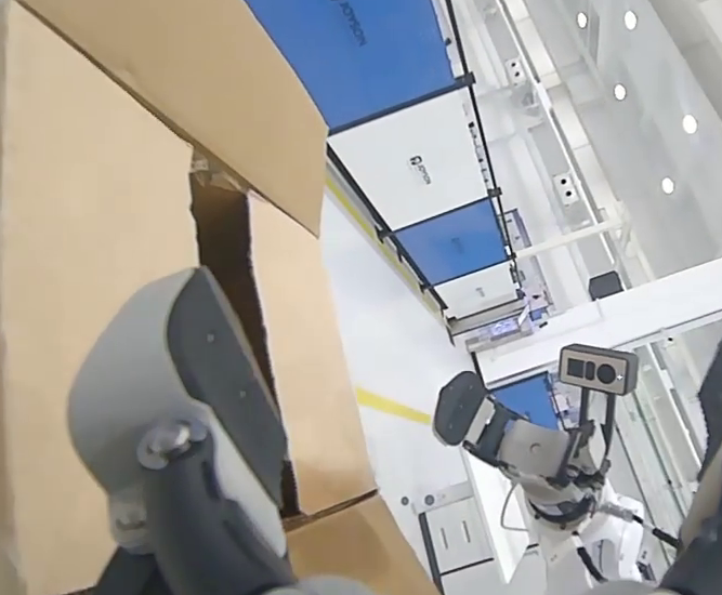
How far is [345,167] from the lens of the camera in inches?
150.50

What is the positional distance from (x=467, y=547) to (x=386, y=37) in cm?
291.8

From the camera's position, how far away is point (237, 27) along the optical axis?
1.251ft

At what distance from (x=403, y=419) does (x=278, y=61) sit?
11.164ft

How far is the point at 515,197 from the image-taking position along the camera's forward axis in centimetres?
787.4

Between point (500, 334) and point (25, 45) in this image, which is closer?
point (25, 45)

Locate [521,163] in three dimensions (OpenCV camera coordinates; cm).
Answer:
(252.0, -213.8, 789.3)

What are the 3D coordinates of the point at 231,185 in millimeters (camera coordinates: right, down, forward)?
(-89, -78, 383)

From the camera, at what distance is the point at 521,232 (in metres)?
7.821

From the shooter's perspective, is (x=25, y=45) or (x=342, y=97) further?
(x=342, y=97)

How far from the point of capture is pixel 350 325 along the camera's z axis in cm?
332.5

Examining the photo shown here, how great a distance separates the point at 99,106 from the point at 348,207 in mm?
3962

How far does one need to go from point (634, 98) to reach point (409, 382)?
676.2cm

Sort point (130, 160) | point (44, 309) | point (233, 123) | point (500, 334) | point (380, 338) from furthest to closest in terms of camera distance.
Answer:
point (500, 334), point (380, 338), point (233, 123), point (130, 160), point (44, 309)

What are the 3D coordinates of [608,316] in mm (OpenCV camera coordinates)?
(3754, 300, 7378)

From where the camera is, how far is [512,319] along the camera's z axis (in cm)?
750.9

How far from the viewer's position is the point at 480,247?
5350 mm

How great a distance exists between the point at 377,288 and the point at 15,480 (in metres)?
4.091

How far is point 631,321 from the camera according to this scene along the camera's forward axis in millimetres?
7244

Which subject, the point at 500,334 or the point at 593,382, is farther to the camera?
the point at 500,334

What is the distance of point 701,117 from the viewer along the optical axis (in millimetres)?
7320

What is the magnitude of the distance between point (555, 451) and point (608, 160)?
889.2 centimetres

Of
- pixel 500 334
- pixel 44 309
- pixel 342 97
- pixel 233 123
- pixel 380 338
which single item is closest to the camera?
pixel 44 309
